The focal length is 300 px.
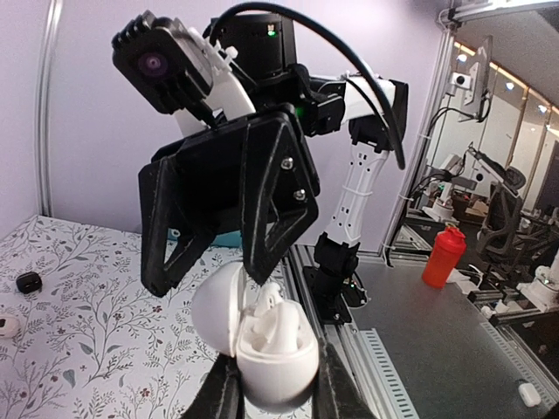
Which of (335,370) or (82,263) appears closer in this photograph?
(335,370)

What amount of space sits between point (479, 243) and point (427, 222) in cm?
152.7

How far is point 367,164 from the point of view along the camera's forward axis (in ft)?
1.667

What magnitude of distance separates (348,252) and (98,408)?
494 millimetres

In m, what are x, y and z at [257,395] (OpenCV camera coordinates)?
(-0.005, 0.052, 0.070)

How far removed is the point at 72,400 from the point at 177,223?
0.339 meters

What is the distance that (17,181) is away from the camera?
553 millimetres

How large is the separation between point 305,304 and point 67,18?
2.978 feet

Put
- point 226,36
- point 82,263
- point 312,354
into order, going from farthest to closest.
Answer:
point 82,263, point 226,36, point 312,354

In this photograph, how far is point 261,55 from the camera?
0.202m

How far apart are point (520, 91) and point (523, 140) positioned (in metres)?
0.823

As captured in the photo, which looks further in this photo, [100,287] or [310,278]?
[310,278]

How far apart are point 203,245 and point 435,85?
77.1 centimetres

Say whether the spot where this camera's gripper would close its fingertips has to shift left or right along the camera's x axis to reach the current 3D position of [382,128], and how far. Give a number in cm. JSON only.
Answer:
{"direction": "right", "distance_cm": 18.0}

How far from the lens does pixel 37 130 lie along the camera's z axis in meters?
0.597

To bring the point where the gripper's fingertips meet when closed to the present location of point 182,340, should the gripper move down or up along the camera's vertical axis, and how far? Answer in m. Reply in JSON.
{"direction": "down", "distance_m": 0.169}

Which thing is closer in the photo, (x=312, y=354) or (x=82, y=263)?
(x=312, y=354)

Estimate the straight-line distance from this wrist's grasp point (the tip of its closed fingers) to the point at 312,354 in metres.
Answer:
0.025

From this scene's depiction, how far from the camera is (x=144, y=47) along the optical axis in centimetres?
11.9

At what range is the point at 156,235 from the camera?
0.464 feet

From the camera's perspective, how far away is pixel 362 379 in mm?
424

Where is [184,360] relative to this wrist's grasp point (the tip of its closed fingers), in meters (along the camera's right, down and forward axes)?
(-0.142, 0.185, 0.308)

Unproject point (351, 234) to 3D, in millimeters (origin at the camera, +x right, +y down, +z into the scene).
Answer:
(140, 54, 547)

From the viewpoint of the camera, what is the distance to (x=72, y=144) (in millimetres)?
653

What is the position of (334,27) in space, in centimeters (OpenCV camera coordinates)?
(14.0, -43.1, 62.4)

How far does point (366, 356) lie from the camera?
476 mm

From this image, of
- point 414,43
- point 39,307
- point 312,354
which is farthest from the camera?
point 414,43
